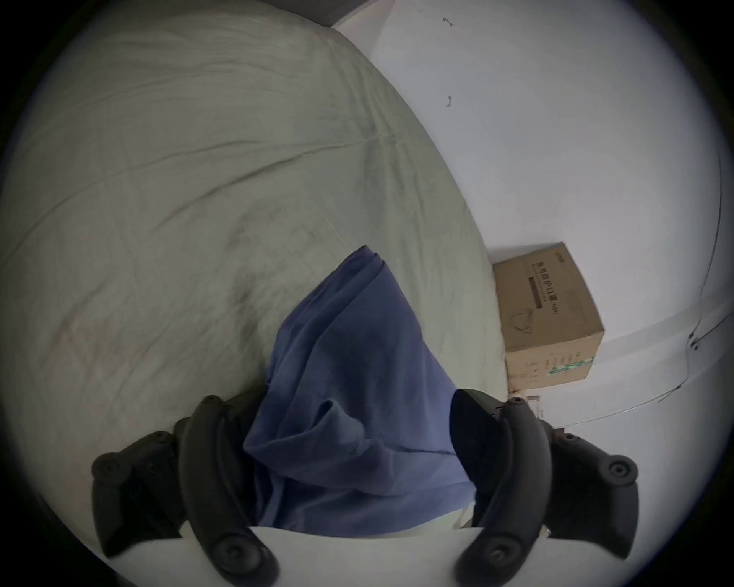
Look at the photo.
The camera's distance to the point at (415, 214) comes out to 292 mm.
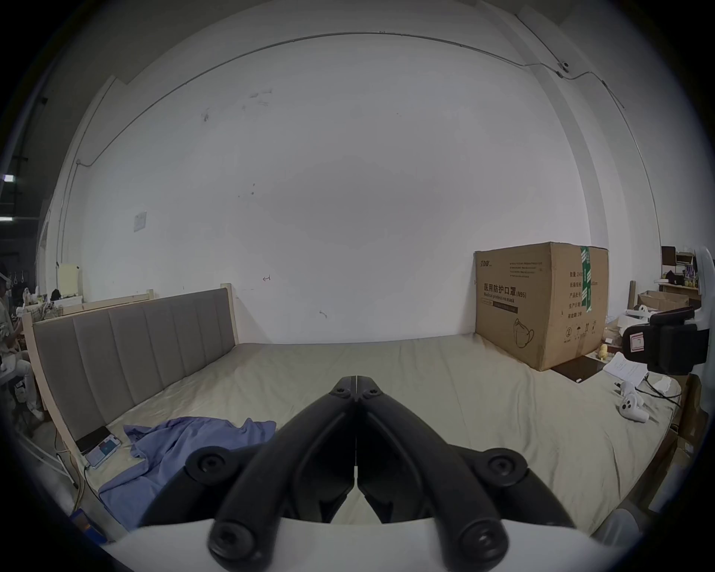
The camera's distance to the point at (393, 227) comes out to 1158 mm.
